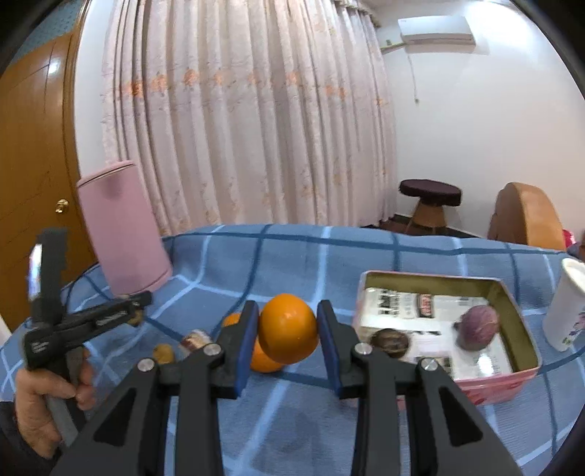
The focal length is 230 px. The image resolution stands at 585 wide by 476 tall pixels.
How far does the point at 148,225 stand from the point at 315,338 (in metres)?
0.350

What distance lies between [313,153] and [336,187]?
36.5cm

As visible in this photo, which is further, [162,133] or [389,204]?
[389,204]

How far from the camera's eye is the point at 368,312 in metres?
0.247

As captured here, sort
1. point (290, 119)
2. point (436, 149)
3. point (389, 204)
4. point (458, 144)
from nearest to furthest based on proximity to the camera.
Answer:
point (290, 119)
point (458, 144)
point (436, 149)
point (389, 204)

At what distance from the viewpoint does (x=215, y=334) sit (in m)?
0.247

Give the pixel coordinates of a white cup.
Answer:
(566, 308)

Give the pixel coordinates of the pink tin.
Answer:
(510, 378)

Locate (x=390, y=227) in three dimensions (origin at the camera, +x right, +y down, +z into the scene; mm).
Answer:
(1086, -244, 2132)

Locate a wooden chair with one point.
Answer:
[526,216]

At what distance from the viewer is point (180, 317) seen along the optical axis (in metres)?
0.276

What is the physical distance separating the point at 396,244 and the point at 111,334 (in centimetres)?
43.2

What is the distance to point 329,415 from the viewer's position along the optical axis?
0.148 metres

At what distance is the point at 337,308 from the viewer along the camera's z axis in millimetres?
269

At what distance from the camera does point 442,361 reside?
0.165 meters

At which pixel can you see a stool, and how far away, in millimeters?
(429,200), 1599 millimeters

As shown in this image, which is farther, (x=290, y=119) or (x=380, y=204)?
(x=380, y=204)

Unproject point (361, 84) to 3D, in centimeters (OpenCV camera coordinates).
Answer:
(66.4, -146.3, 148.6)

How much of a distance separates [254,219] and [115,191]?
3.299 feet

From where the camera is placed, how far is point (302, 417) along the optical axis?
148mm

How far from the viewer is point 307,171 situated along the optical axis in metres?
1.307
